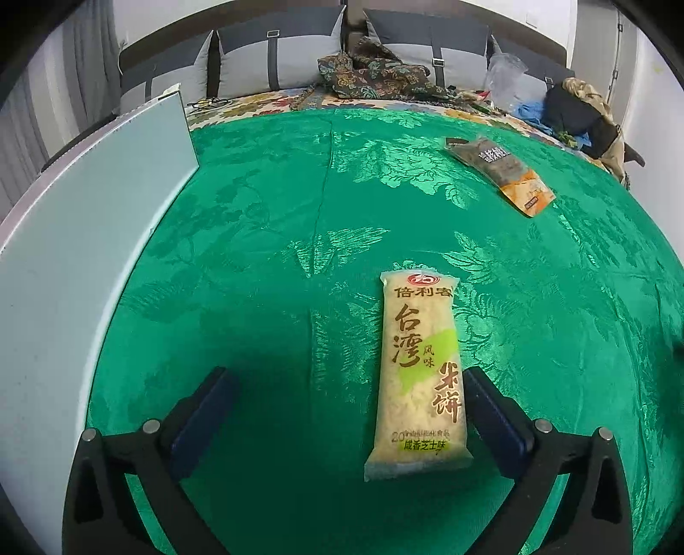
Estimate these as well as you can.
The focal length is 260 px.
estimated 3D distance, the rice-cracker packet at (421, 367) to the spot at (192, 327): 12 centimeters
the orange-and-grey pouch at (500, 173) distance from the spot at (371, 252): 18 centimeters
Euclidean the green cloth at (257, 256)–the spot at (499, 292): 15 centimeters
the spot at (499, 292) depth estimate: 14 centimeters
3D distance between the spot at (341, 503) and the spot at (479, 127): 51 centimeters
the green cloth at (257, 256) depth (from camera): 16 centimeters
